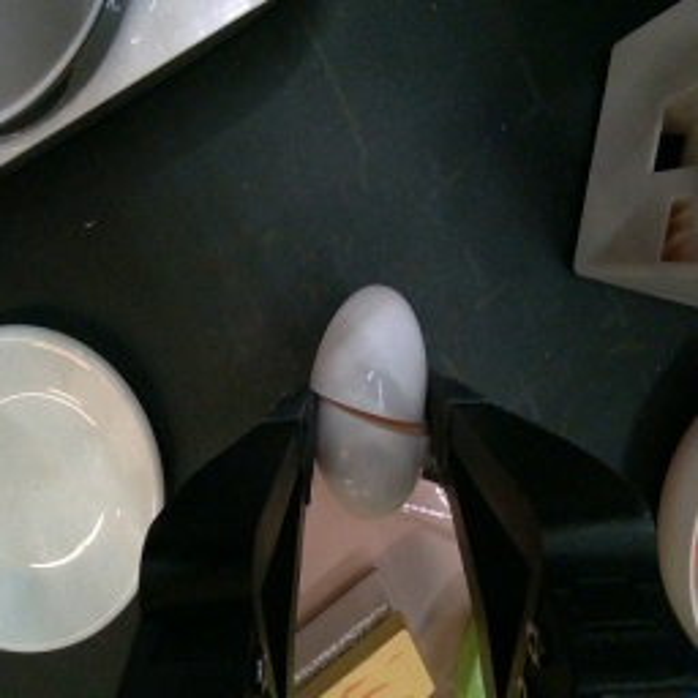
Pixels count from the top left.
closest between the small plate near (61, 451) and the point at (511, 459): The point at (511, 459).
camera-to-point at (633, 546) distance: 7.1 centimetres.
camera-nearest of the egg near (369, 399) and the point at (355, 148): The egg near (369, 399).
distant one of the point at (448, 642), the point at (151, 208): The point at (448, 642).
camera depth of the point at (192, 571): 7.0 centimetres.
the point at (366, 72) camera range: 17.0 centimetres.
the egg near (369, 399) to the small plate near (61, 451) dist: 12.1 centimetres.
